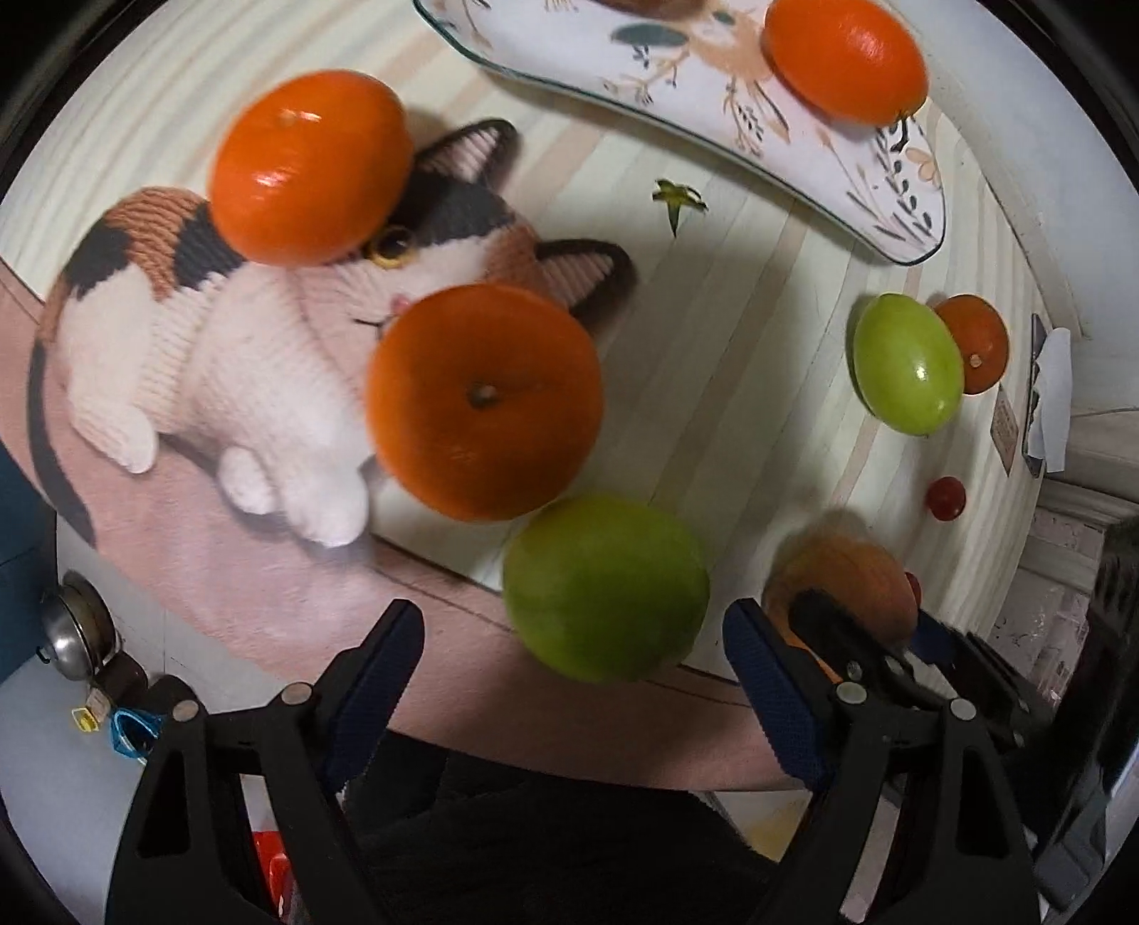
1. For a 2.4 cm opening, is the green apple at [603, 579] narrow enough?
No.
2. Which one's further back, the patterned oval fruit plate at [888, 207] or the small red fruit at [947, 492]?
small red fruit
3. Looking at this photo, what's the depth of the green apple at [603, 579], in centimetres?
10.5
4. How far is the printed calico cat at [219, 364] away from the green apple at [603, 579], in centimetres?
14.3
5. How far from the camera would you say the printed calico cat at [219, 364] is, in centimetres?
10.8
